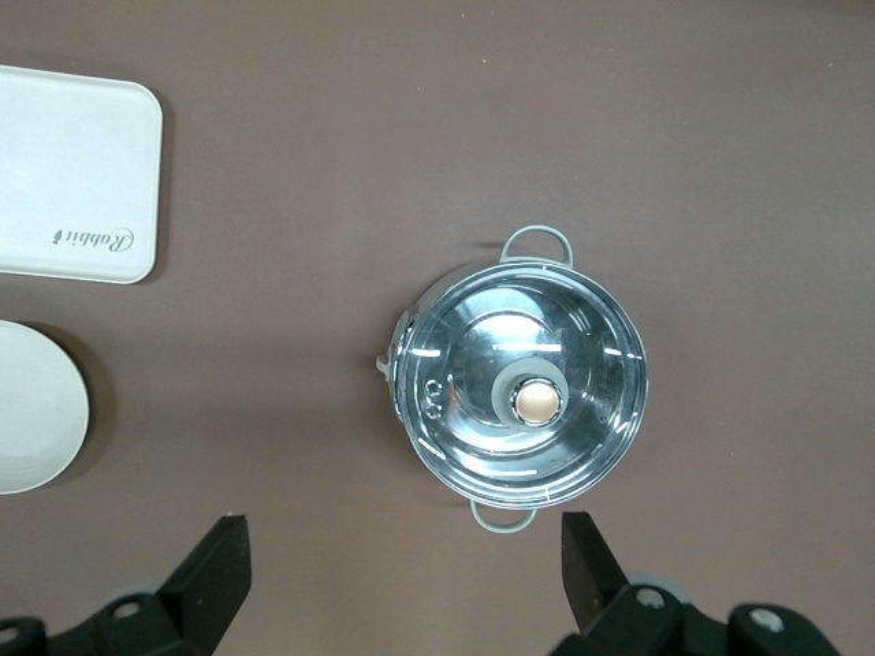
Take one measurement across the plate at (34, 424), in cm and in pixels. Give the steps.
True span ≈ 17.3 cm
Edges: (45, 335), (45, 484)
Span in the image = 484 − 335 = 149 px
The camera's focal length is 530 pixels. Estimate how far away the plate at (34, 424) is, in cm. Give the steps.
Depth = focal length × true span ÷ span in the image = 530 × 17.3 ÷ 149 = 61.5 cm
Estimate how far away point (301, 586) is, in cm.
64.9
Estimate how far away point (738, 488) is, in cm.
67.0
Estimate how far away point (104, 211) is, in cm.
59.1
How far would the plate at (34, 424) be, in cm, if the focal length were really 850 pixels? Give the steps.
Depth = focal length × true span ÷ span in the image = 850 × 17.3 ÷ 149 = 98.7 cm
